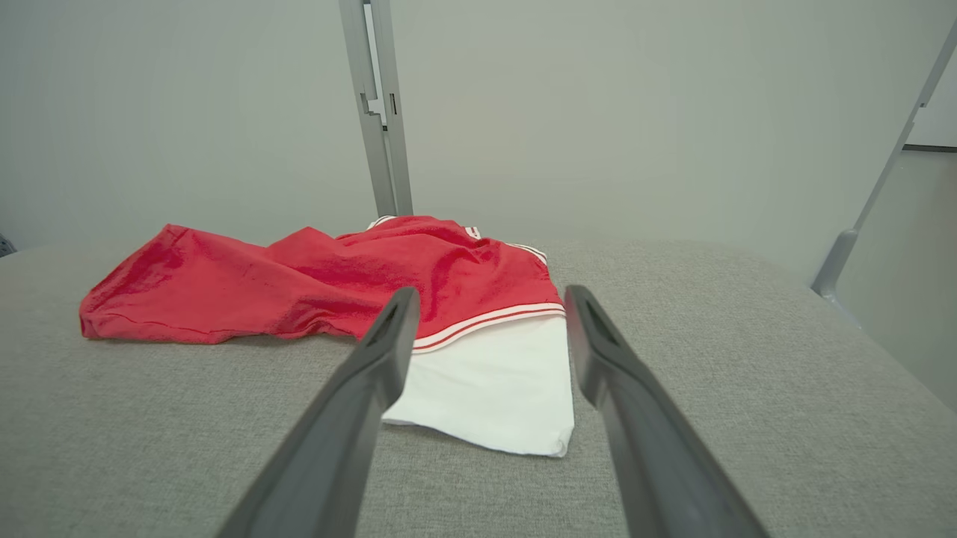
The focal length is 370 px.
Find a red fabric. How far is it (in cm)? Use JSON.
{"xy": [204, 288], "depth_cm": 32.2}
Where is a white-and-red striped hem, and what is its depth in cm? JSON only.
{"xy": [437, 341], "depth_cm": 28.1}
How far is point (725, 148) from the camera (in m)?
0.68
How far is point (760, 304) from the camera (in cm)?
34.2
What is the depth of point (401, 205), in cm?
77.0
